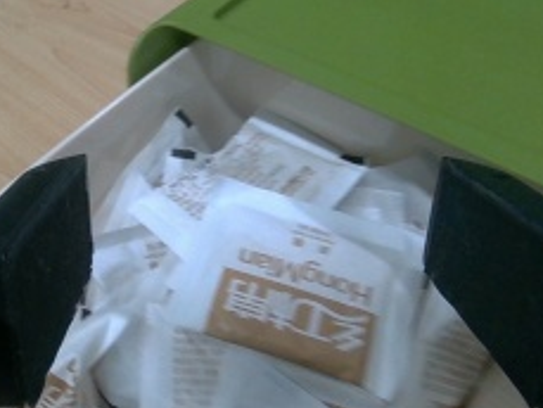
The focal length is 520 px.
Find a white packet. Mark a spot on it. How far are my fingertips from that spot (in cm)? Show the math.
Where the fingertips would meet: at (248, 198), depth ≈ 11.2 cm
White packet: at (302, 271), depth ≈ 14.7 cm
Forward = object depth − fingertip depth = 14.7 − 11.2 = 3.5 cm
Right of the fingertips ≈ 1.8 cm
Down from the fingertips ≈ 2.3 cm
Distance = √(forward² + right² + down²) = √(3.5² + 1.8² + 2.3²) = 4.6 cm
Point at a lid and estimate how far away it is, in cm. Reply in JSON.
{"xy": [510, 43], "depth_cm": 16.0}
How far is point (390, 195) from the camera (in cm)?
17.1
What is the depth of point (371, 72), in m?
0.153
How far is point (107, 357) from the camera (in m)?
0.152
